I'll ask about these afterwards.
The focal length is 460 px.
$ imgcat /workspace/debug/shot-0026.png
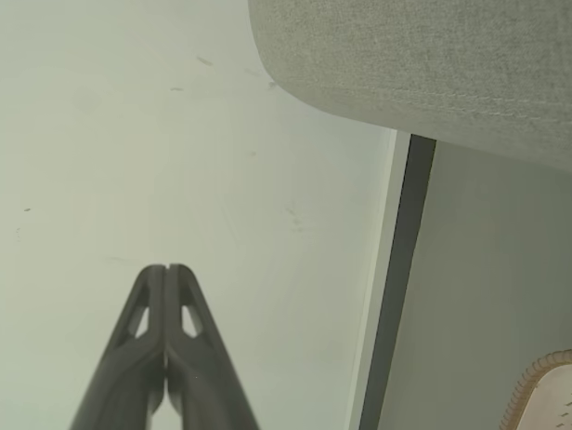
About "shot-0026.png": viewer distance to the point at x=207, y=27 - 58 centimeters
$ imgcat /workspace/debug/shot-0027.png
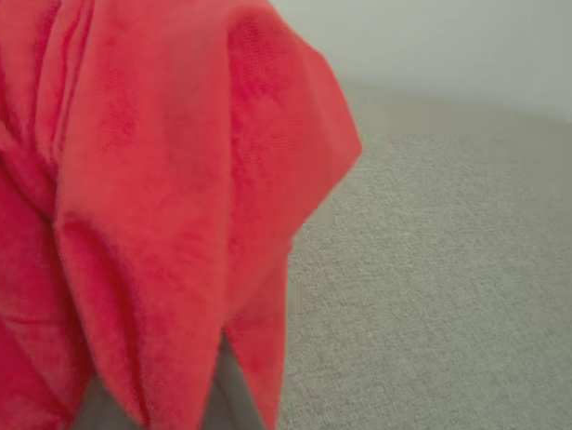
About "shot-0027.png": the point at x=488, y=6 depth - 52 centimeters
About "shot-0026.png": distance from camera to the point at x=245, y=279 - 71 centimeters
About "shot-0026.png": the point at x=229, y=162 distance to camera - 64 centimeters
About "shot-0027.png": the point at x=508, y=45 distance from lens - 57 centimeters
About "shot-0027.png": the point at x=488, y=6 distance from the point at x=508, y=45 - 7 centimeters
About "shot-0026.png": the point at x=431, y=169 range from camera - 74 centimeters
